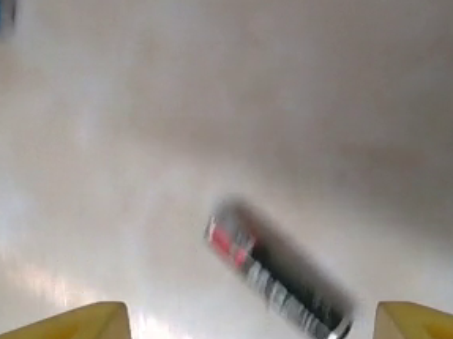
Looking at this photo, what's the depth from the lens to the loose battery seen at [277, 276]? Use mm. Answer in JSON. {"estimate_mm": 160}
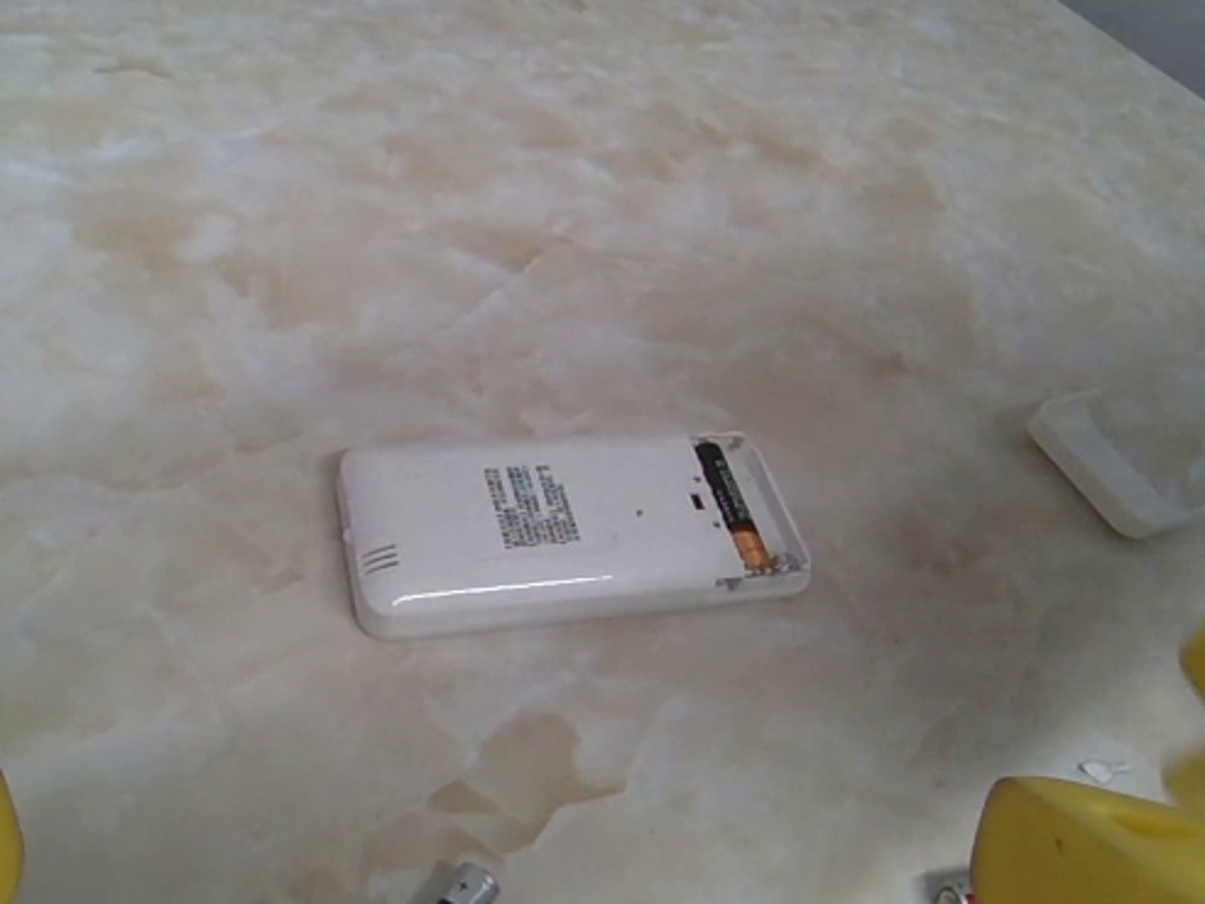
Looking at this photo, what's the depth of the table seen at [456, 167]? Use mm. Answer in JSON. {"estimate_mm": 375}
